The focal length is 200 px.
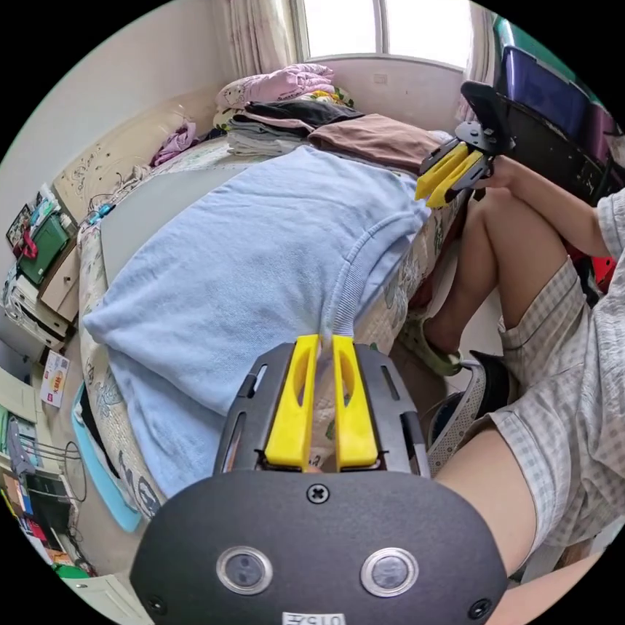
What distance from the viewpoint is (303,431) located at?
2.56 inches

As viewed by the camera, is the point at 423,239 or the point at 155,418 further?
the point at 423,239

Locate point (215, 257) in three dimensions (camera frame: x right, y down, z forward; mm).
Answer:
(-123, -71, 239)

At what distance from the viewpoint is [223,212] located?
11.58 inches

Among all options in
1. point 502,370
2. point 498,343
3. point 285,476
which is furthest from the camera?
point 498,343

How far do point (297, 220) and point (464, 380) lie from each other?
81.6cm

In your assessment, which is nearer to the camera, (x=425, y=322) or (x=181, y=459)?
(x=181, y=459)

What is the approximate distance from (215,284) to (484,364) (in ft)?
1.839

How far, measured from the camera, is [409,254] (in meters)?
0.327

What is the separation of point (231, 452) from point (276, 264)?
0.635ft

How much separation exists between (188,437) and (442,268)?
110.5 cm

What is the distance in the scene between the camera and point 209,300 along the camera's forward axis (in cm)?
20.6

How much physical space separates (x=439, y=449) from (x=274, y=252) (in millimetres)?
494

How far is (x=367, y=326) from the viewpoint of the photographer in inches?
9.96

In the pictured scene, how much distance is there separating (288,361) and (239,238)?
0.215 m

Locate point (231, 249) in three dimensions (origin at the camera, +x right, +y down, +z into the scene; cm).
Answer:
(-10.3, -8.1, 24.4)

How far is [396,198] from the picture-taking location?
312mm

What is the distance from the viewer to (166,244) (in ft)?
0.869

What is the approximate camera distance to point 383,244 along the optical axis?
0.858 ft

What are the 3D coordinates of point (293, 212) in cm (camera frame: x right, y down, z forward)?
(-2.8, -14.1, 27.2)

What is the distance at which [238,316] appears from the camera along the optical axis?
0.633 feet

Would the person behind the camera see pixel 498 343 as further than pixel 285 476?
Yes

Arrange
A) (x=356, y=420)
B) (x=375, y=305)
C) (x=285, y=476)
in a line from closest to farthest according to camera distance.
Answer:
(x=285, y=476), (x=356, y=420), (x=375, y=305)
